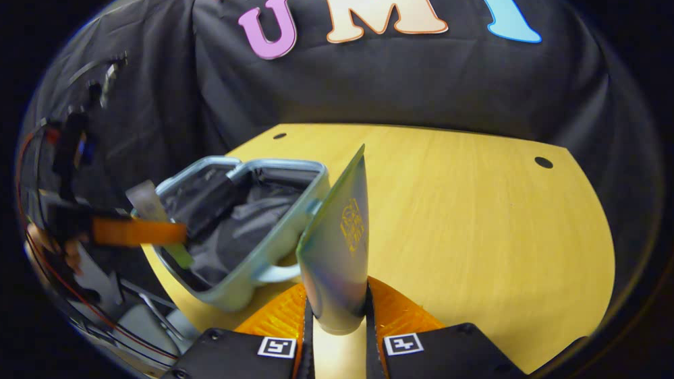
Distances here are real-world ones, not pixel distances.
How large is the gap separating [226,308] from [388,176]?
0.42 metres

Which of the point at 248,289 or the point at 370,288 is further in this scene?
the point at 248,289

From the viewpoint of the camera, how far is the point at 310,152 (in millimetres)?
623

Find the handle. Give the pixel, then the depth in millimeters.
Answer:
(276, 272), 259 millimeters

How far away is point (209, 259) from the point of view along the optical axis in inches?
12.84

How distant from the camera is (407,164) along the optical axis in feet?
1.60

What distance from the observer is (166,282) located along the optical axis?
29.9cm

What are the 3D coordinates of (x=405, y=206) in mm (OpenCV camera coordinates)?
(125, 35, 382)

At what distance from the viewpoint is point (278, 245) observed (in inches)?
11.49

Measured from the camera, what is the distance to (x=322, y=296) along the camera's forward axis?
8.1 cm

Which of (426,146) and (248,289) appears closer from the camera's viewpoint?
(248,289)

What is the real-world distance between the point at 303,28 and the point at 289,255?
75.3 centimetres

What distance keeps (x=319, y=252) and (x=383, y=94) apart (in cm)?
66.9

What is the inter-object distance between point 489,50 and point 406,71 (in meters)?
0.28

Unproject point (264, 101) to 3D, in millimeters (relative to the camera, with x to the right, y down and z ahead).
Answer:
(-304, -415, 798)

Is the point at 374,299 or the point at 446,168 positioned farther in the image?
the point at 446,168

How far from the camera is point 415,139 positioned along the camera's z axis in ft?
1.89

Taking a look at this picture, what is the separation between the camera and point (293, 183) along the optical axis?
0.43m

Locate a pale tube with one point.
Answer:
[146, 200]
